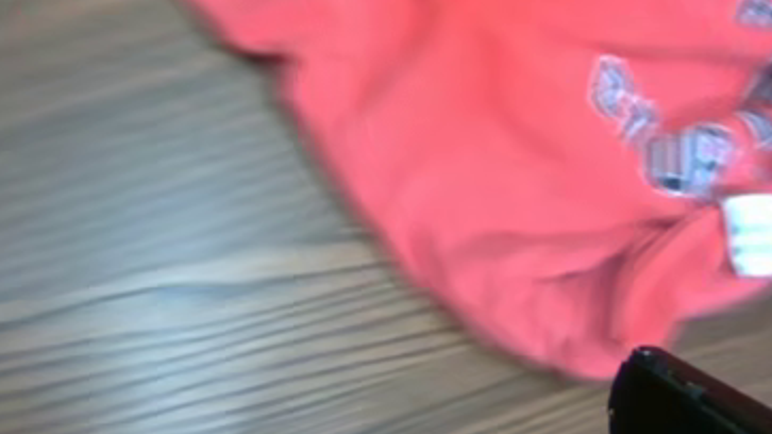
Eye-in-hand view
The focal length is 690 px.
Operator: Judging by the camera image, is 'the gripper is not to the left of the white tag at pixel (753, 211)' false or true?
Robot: False
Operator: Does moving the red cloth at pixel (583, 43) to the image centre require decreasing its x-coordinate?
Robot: Yes
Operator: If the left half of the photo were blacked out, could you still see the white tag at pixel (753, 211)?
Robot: Yes
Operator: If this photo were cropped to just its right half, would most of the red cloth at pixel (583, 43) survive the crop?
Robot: Yes
